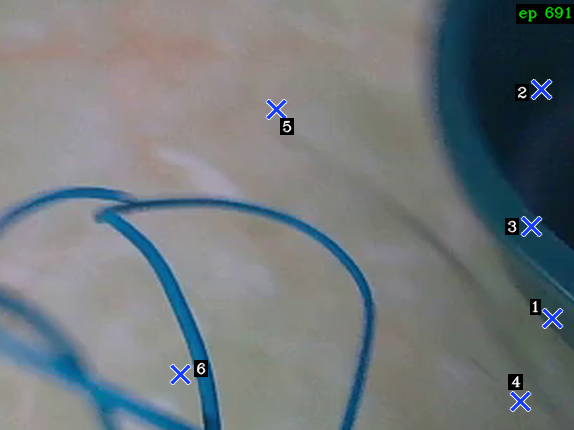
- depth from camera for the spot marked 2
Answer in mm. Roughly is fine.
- 179 mm
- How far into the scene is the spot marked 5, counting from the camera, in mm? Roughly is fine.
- 212 mm
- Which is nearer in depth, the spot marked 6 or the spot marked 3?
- The spot marked 3
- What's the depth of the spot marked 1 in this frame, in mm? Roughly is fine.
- 167 mm
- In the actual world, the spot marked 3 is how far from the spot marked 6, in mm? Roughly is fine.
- 99 mm
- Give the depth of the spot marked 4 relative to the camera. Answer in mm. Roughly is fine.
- 172 mm
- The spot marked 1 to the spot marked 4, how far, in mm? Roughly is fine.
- 19 mm
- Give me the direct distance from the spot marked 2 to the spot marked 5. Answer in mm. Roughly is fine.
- 66 mm
